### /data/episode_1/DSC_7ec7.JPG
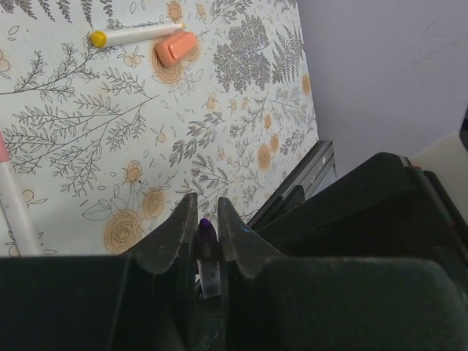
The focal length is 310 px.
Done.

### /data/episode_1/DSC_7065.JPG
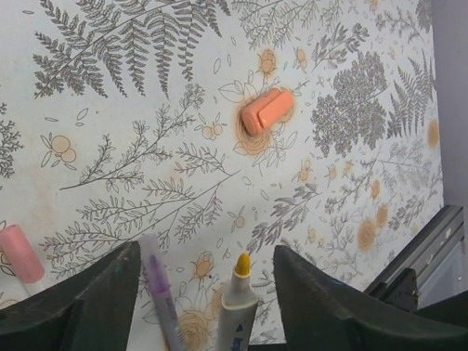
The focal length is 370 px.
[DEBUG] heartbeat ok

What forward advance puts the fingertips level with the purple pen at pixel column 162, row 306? 0.027 m.
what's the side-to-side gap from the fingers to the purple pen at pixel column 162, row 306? Left 0.031 m.
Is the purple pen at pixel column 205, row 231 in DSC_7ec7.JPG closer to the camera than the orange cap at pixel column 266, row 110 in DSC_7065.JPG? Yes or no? Yes.
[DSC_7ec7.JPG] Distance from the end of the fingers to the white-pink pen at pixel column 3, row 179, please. 0.137 m.
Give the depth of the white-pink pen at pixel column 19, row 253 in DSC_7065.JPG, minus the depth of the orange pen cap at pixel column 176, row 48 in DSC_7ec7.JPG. -0.107 m.
